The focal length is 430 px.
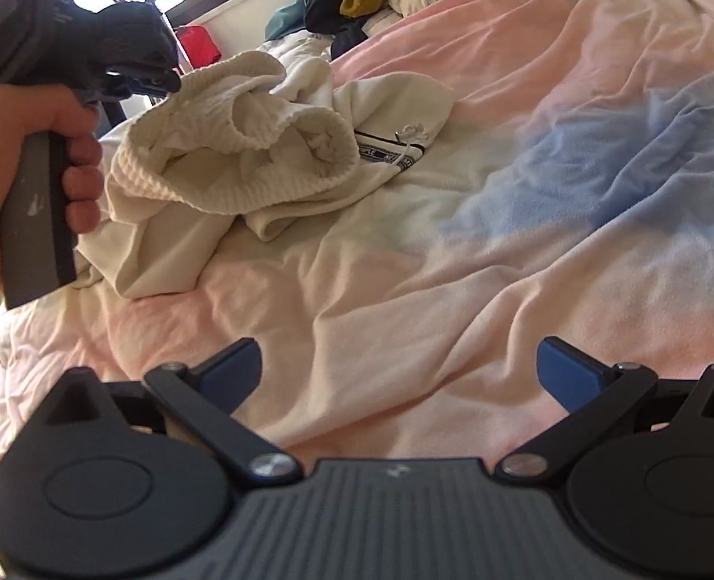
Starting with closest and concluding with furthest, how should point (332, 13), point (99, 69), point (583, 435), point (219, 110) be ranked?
point (583, 435) < point (99, 69) < point (219, 110) < point (332, 13)

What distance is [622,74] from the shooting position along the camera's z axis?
0.284 metres

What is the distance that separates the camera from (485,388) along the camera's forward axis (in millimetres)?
174

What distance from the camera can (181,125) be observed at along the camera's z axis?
0.275 m

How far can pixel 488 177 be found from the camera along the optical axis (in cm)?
29.1

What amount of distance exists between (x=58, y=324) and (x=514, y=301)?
0.464 metres

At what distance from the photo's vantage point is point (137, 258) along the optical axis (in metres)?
0.364

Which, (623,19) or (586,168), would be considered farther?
(623,19)

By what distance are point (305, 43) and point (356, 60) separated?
2.274ft

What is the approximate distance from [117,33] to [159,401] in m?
0.193

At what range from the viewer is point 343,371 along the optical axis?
0.206m

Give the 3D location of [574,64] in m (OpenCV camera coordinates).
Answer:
(0.207, -0.215, 0.334)

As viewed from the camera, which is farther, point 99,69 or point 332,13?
point 332,13

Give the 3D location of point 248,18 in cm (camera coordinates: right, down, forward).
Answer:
(-42.1, -96.7, 130.7)

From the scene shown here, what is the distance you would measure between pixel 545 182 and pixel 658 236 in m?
0.086

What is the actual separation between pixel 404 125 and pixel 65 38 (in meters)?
0.283

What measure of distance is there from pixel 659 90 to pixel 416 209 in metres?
0.230

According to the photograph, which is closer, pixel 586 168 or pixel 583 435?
pixel 583 435

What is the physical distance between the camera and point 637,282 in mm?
172

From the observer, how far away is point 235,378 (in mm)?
115

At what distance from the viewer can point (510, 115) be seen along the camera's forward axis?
1.108ft

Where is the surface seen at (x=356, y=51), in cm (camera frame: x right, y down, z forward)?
(-0.7, -30.8, 50.0)

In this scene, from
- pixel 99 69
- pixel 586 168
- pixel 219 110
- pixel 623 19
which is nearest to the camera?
pixel 99 69
